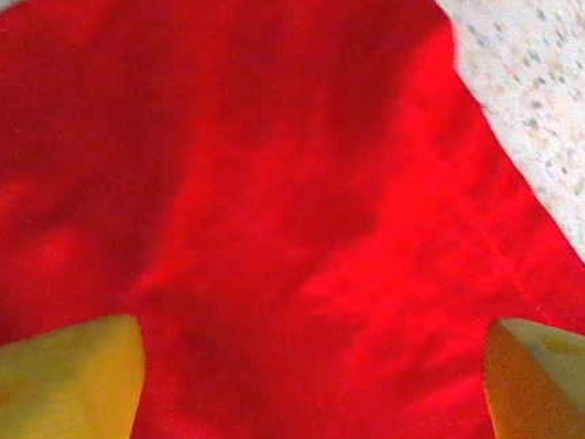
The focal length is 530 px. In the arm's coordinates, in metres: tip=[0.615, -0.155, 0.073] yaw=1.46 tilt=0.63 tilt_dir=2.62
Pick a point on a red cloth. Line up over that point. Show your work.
Red cloth: at (220, 138)
Spot straight below the gripper: (259, 295)
Offset right in the image ≈ -0.012 m
Offset up in the image ≈ 0.042 m
Image right, in the arm's axes = (cos(yaw), sin(yaw)) = (cos(1.46), sin(1.46)) = (0.111, 0.994)
Image up, in the arm's axes = (-sin(yaw), cos(yaw)) = (-0.994, 0.111)
Move = offset right · image right + offset up · image up = -0.012 · (0.111, 0.994) + 0.042 · (-0.994, 0.111) = (-0.043, -0.007) m
Goal = tip + move = (0.615, -0.155) + (-0.043, -0.007) = (0.572, -0.162) m
Distance to move = √((-0.043)² + (-0.007)²) = 0.044 m
Lined up already (within 0.02 m)? 0.044 ≥ 0.02, so no
